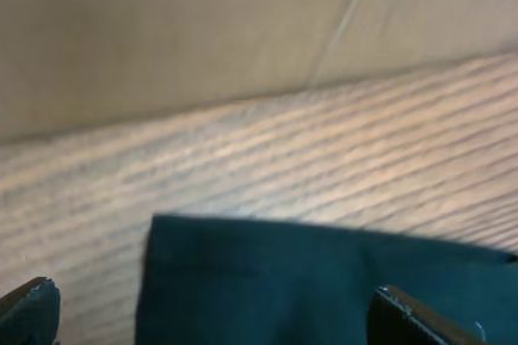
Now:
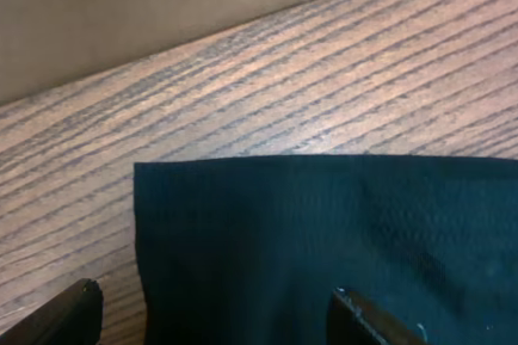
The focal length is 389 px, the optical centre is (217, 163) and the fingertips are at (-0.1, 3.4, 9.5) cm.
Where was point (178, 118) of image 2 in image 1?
[189, 177]
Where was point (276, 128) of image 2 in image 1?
[281, 196]
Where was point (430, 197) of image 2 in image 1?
[423, 273]
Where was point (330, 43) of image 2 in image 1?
[331, 127]
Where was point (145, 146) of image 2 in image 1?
[155, 198]
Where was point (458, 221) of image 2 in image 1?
[448, 297]
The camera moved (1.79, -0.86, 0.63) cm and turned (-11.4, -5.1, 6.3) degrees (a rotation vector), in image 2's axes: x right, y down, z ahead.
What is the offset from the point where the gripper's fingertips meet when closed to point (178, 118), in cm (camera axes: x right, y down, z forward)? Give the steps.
Match in image 1: (189, 177)
Lens distortion: small
With the camera's turn undone = (189, 177) rotated by (11.4, 5.1, -6.3) degrees = (221, 100)
Shift in x = 221 − 178 = 43 px
Pixels from centre = 221 − 217 = 4 px
Depth = (focal length × move right − pixels from centre × move ahead) / shift = (389 × 1.79 − 4 × 0.63) / 43 = (696.31 − 2.52) / 43 = 693.79 / 43 = 16.1 cm
Right of the camera = (x − centre x) × depth / focal length = (178 − 217) × 16.1 / 389 = -1.6 cm
Down from the camera = (y − centre y) × depth / focal length = (118 − 163) × 16.1 / 389 = -1.9 cm
From the fingertips = (right, down, depth) − fingertips = (-1.6, -1.9, 16.1) − (-0.1, 3.4, 9.5) = (-1.5, -5.3, 6.6) cm
If I closed now, would that point be between the fingertips? no
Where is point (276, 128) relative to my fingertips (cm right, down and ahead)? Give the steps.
Match in image 1: (281, 196)
Lens distortion: small
With the camera's turn undone = (281, 196) rotated by (11.4, 5.1, -6.3) degrees = (317, 109)
Shift in x = 317 − 276 = 41 px
Pixels from centre = 317 − 217 = 100 px
Depth = (focal length × move right − pixels from centre × move ahead) / shift = (389 × 1.79 − 100 × 0.63) / 41 = (696.31 − 63) / 41 = 633.31 / 41 = 15.4 cm
Right of the camera = (x − centre x) × depth / focal length = (276 − 217) × 15.4 / 389 = 2.3 cm
Down from the camera = (y − centre y) × depth / focal length = (128 − 163) × 15.4 / 389 = -1.4 cm
From the fingertips = (right, down, depth) − fingertips = (2.3, -1.4, 15.4) − (-0.1, 3.4, 9.5) = (2.4, -4.8, 5.9) cm
If I closed now, would that point be between the fingertips? no
